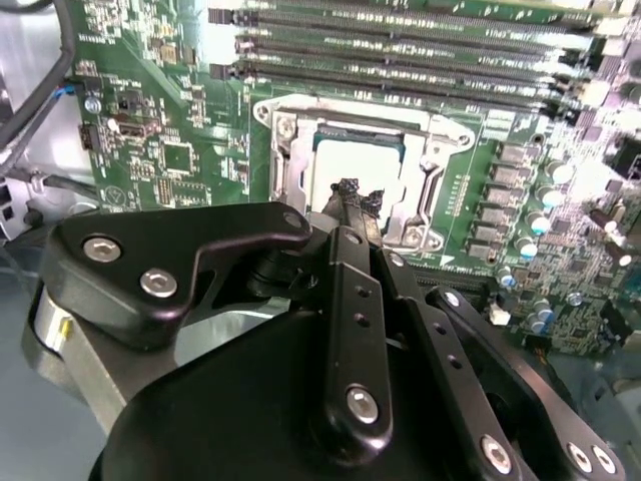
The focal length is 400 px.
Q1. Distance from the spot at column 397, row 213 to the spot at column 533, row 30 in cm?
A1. ~9.4 centimeters.

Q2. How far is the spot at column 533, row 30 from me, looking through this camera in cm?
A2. ~15.5 centimeters.

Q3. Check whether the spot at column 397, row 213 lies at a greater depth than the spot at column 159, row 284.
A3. Yes.

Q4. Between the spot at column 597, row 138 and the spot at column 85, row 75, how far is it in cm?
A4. ~23.9 centimeters.

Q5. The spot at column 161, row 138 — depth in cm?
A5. ~20.2 centimeters.

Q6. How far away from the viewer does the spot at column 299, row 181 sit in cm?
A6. ~19.6 centimeters.

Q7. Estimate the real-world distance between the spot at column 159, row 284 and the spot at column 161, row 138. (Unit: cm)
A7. ~15.2 centimeters.

